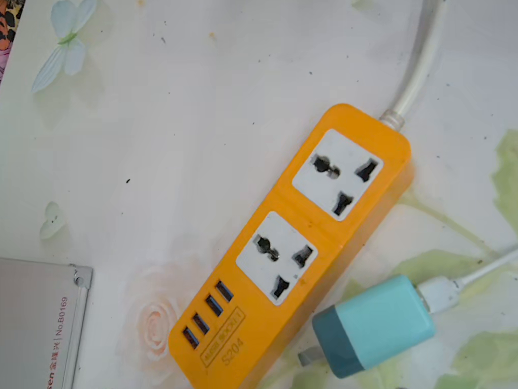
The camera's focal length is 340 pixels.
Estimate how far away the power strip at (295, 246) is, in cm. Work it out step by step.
True span ≈ 16.0 cm
Opposite edges: (194, 386), (385, 124)
Span in pixels = √((385 - 194)² + (386 - 124)²) = 324 px
Distance = focal length · true span / span in pixels = 340 · 16.0 / 324 = 16.8 cm
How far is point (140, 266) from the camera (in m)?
0.26
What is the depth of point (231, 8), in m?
0.27
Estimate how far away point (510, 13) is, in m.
0.18
